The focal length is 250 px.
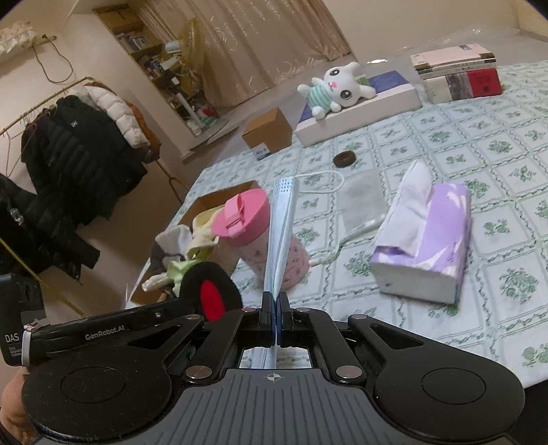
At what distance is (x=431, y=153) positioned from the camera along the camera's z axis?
1.298 ft

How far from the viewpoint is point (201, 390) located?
0.162ft

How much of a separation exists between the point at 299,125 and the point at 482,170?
0.512 metres

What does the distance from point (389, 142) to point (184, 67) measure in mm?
1830

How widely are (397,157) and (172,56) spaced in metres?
1.905

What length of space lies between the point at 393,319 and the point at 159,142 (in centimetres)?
155.8

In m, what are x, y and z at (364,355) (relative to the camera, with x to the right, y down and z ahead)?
(0.028, 0.037, 0.070)

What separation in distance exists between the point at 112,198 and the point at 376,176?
1.122m

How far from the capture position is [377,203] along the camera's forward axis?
39.8 centimetres

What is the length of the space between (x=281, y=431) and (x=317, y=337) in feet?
0.129

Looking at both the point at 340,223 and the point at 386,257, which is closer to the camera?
the point at 386,257

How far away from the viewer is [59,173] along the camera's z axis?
920 mm

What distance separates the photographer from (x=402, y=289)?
10.00 inches

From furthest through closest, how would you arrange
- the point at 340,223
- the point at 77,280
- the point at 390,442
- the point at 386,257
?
the point at 77,280
the point at 340,223
the point at 386,257
the point at 390,442

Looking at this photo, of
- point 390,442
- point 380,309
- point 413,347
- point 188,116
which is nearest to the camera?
point 390,442

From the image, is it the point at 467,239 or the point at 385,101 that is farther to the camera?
the point at 385,101

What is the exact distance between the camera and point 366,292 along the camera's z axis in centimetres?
30.2

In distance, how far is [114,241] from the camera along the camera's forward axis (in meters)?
1.461

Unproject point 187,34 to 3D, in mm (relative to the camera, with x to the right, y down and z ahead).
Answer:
(-623, -1462, 1335)

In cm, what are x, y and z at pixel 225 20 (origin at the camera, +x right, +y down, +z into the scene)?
(-41.5, -187.9, 160.4)

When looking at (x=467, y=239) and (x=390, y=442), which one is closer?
(x=390, y=442)

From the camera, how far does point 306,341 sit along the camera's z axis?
0.301 feet

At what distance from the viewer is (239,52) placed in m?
1.829
